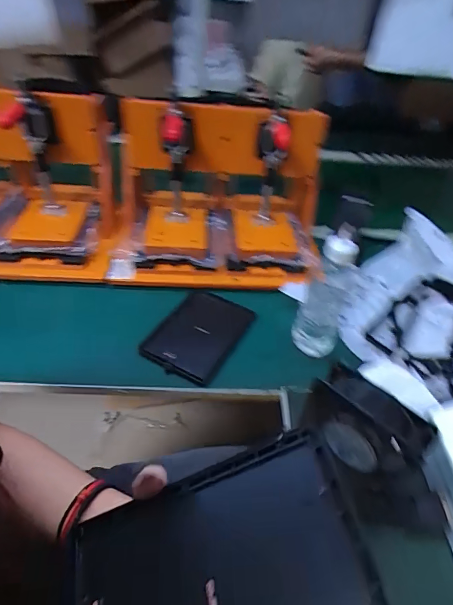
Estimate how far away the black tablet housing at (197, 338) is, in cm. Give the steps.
Opposite edges: (222, 297), (169, 372)
True span ≈ 14.4 cm
Span in the image = sqrt((222 - 169)^2 + (372 - 297)^2) = 92 px
Focal length ≈ 390 px
Depth = focal length * true span / span in the image = 390 * 14.4 / 92 = 61.0 cm
